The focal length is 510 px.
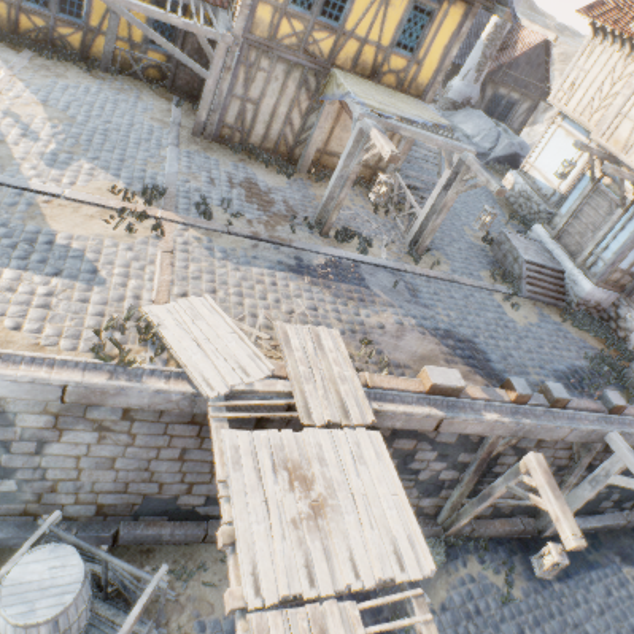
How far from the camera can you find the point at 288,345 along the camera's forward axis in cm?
855

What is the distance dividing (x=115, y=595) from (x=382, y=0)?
13.4m

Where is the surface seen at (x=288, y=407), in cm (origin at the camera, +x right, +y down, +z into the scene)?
(-43, 132, 809)

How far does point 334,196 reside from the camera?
12.0 metres

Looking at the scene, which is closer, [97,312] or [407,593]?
[407,593]

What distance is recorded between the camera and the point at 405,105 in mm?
12361

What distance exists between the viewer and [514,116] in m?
26.4

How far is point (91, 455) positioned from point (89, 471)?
1.07 feet

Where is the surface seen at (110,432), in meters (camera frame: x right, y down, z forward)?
(-3.01, 1.62, 7.82)

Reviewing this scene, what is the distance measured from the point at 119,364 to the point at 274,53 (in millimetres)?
9078

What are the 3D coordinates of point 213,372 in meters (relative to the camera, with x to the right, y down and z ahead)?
(-1.50, 0.75, 7.65)

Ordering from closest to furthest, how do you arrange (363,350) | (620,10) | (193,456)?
(193,456)
(363,350)
(620,10)

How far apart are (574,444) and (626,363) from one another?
3.91 meters

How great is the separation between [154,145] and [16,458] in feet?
25.6

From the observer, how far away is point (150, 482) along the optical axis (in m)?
8.58

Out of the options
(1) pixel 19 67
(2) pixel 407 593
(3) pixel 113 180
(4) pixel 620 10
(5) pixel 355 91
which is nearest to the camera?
(2) pixel 407 593

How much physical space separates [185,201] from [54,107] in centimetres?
432

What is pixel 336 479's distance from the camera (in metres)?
7.12

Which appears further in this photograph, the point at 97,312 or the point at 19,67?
the point at 19,67

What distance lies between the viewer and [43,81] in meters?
12.5

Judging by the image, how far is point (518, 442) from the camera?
10635 millimetres

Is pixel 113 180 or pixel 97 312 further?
pixel 113 180

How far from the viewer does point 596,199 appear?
46.6 feet
